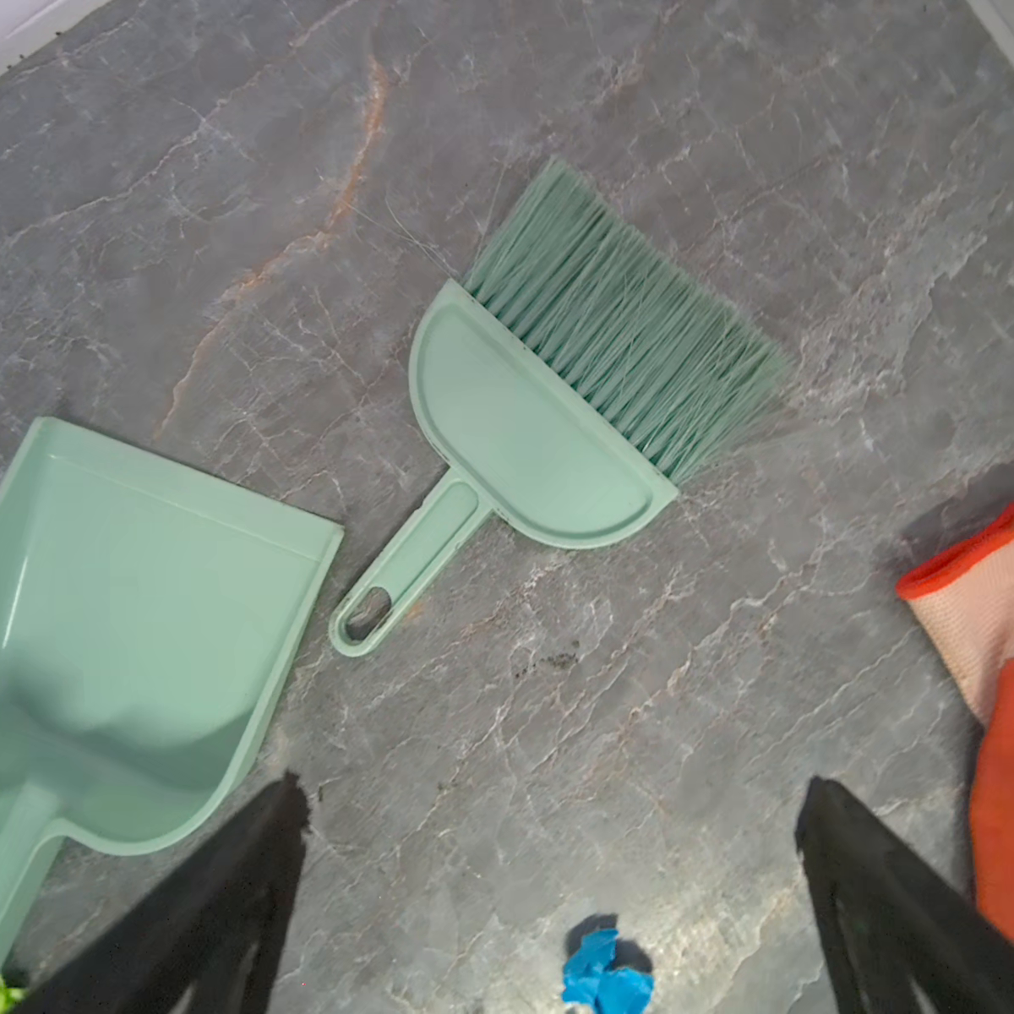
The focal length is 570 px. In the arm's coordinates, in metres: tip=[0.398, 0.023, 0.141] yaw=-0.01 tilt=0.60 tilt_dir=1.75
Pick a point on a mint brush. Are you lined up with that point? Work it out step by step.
Mint brush: at (539, 440)
Where the gripper would land if it went straight down: (589, 670)
Error right in the image ≈ -0.018 m
Error up in the image ≈ 0.084 m
Image right, in the arm's axes = (cos(yaw), sin(yaw)) = (cos(-0.01), sin(-0.01)) = (1.000, -0.010)
Image up, in the arm's axes = (-sin(yaw), cos(yaw)) = (0.010, 1.000)
Move = error right × image right + error up × image up = -0.018 × (1.000, -0.010) + 0.084 × (0.010, 1.000) = (-0.017, 0.084) m
Goal = tip + move = (0.398, 0.023) + (-0.017, 0.084) = (0.381, 0.107) m
Distance to move = √((-0.017)² + 0.084²) = 0.086 m
Lined up (within 0.02 m)? 0.086 ≥ 0.02, so no
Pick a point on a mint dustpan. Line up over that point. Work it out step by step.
Mint dustpan: at (118, 632)
Where the gripper would land if it went straight down: (589, 670)
Error right in the image ≈ -0.198 m
Error up in the image ≈ 0.012 m
Image right, in the arm's axes = (cos(yaw), sin(yaw)) = (cos(-0.01), sin(-0.01)) = (1.000, -0.010)
Image up, in the arm's axes = (-sin(yaw), cos(yaw)) = (0.010, 1.000)
Move = error right × image right + error up × image up = -0.198 × (1.000, -0.010) + 0.012 × (0.010, 1.000) = (-0.198, 0.014) m
Goal = tip + move = (0.398, 0.023) + (-0.198, 0.014) = (0.200, 0.037) m
Distance to move = √((-0.198)² + 0.014²) = 0.198 m
Lined up before moving (within 0.02 m)? 0.198 ≥ 0.02, so no
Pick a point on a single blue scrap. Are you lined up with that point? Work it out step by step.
Single blue scrap: at (604, 970)
Where the gripper would land if it went straight down: (589, 670)
Error right in the image ≈ 0.005 m
Error up in the image ≈ -0.097 m
Image right, in the arm's axes = (cos(yaw), sin(yaw)) = (cos(-0.01), sin(-0.01)) = (1.000, -0.010)
Image up, in the arm's axes = (-sin(yaw), cos(yaw)) = (0.010, 1.000)
Move = error right × image right + error up × image up = 0.005 × (1.000, -0.010) + (-0.097) × (0.010, 1.000) = (0.004, -0.097) m
Goal = tip + move = (0.398, 0.023) + (0.004, -0.097) = (0.402, -0.074) m
Distance to move = √(0.004² + (-0.097)²) = 0.097 m
Lined up (within 0.02 m)? 0.097 ≥ 0.02, so no
